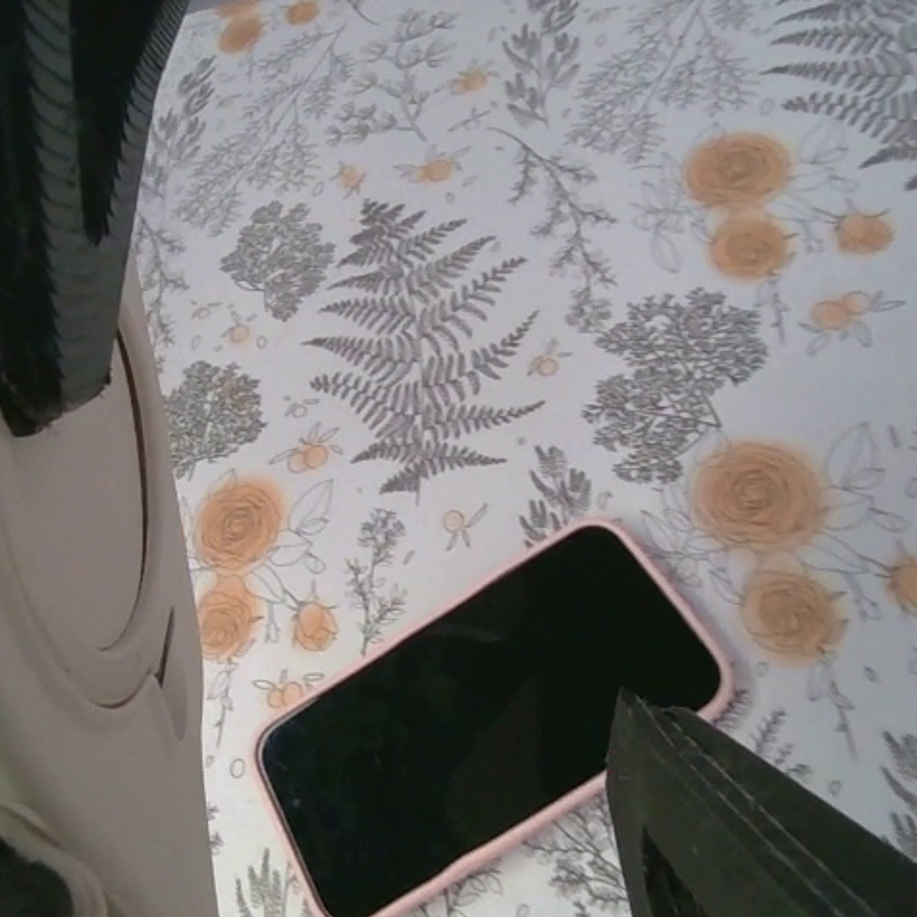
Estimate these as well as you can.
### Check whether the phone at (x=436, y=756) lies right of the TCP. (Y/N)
Y.

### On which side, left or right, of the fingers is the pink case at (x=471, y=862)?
right

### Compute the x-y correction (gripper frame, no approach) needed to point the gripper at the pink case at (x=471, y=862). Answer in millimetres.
right 30, down 150

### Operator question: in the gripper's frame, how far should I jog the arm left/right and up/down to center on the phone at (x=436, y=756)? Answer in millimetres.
right 20, down 129

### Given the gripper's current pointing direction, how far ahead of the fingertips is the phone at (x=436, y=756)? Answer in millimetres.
133

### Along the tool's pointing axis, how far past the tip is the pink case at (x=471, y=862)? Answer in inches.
4

